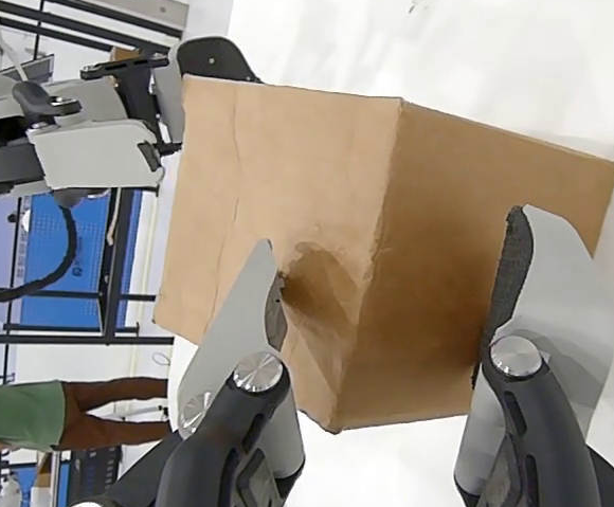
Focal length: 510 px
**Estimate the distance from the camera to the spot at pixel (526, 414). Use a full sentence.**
Relative to the camera, the spot at pixel (526, 414) sits at a depth of 70 mm.

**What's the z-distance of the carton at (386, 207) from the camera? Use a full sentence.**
From the lens, the carton at (386, 207) is about 108 mm away.

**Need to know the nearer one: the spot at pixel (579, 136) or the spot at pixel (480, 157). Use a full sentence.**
In this photo, of the spot at pixel (579, 136) and the spot at pixel (480, 157), the one closer to the camera is the spot at pixel (480, 157).

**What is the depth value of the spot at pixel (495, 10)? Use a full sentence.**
Measured from the camera, the spot at pixel (495, 10) is 198 mm away.

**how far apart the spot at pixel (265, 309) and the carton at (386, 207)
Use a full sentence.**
The distance from the spot at pixel (265, 309) to the carton at (386, 207) is 33 mm.

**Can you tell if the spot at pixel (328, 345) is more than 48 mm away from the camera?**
yes

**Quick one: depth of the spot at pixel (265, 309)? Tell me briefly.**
The depth of the spot at pixel (265, 309) is 107 mm.

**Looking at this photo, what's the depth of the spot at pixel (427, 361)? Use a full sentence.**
From the lens, the spot at pixel (427, 361) is about 119 mm away.

